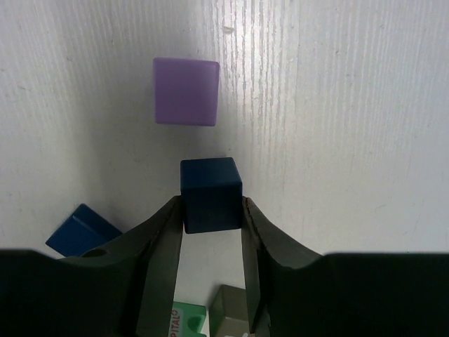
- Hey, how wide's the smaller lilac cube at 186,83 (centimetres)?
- Approximately 2.9 centimeters
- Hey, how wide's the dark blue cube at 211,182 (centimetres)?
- Approximately 2.9 centimeters
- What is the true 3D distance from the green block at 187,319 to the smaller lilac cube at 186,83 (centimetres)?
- Approximately 16.4 centimeters
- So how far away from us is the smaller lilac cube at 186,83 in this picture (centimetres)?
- Approximately 12.5 centimeters
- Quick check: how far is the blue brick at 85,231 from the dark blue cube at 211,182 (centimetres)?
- Approximately 9.0 centimeters
